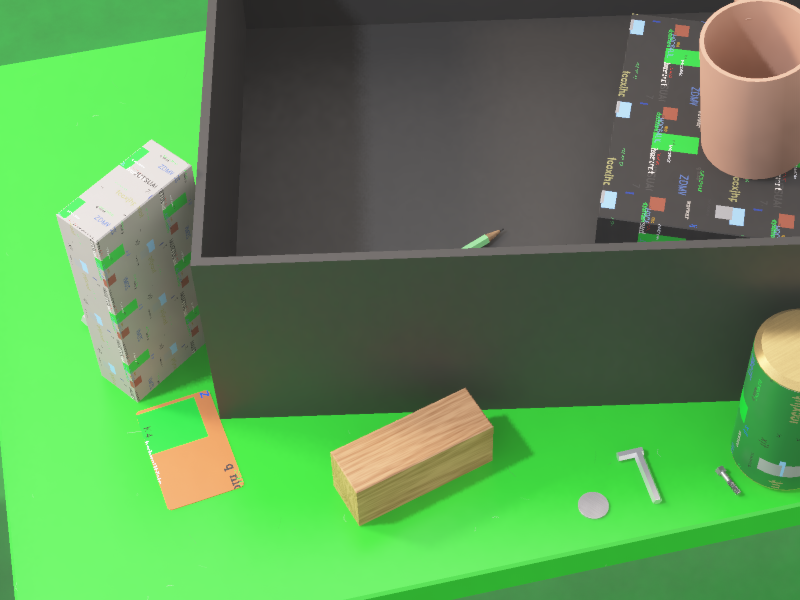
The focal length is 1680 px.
Of the hex key near 643,470 and point 389,10, the one farther from the camera is point 389,10.
From the lens, the mug near 751,109 is about 1169 mm away.
The distance between the camera and the box near 137,267 comes out to 1096 mm.
The distance from the camera to the block near 412,456 is 1101 mm.
The estimated distance from point 499,84 to the block near 412,456 is 392 mm.
The camera sees point 86,292 at a depth of 1113 mm.
Measured from the camera, point 499,84 is 1367 mm away.
